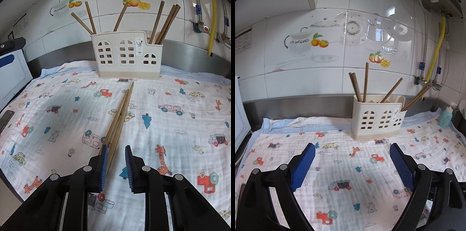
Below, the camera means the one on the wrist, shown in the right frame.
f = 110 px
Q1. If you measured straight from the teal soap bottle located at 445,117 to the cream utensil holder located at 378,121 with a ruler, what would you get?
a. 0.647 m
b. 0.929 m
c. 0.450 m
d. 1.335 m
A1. c

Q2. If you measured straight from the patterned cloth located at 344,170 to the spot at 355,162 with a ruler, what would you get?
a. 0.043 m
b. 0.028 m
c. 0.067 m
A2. a

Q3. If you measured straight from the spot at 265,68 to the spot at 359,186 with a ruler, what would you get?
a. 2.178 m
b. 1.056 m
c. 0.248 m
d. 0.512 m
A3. d

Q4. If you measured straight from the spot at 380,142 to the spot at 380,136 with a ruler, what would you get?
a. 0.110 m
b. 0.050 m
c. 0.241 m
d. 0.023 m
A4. d

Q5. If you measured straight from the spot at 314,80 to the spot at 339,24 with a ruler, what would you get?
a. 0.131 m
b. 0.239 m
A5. b

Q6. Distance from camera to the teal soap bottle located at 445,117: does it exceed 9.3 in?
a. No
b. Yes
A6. b

